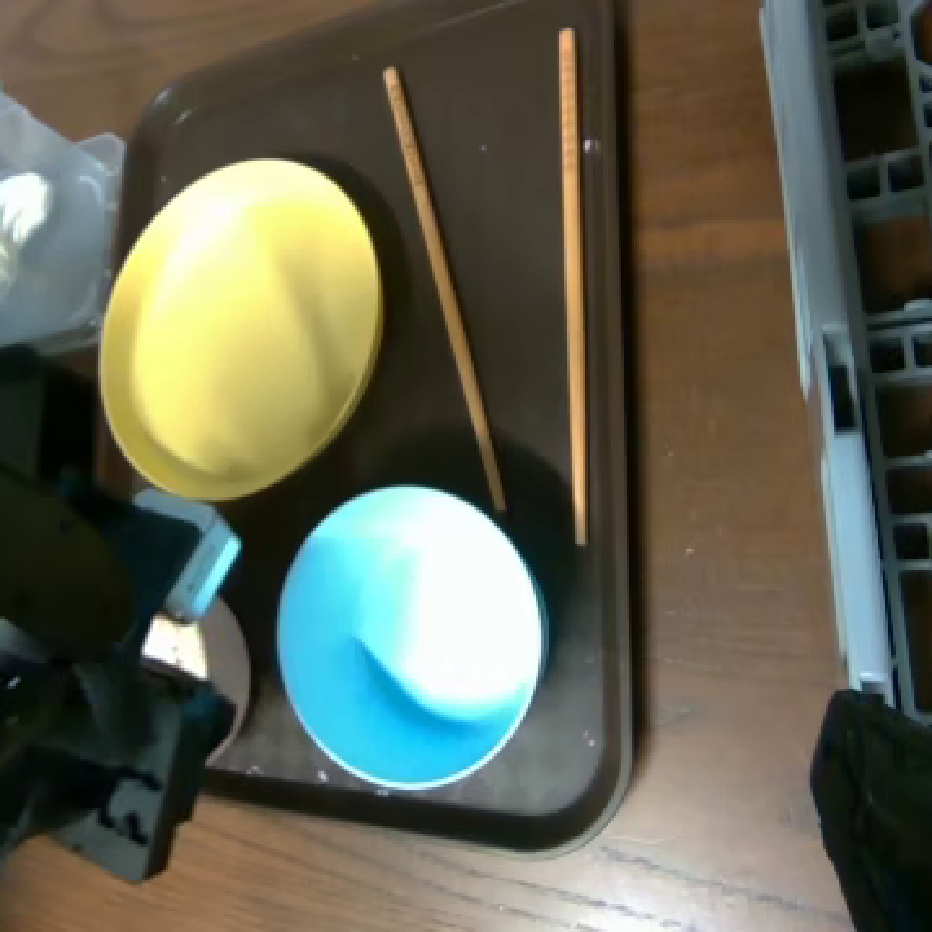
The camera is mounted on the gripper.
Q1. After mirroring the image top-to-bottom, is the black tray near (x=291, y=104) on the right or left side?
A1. left

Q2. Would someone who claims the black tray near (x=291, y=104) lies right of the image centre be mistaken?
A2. yes

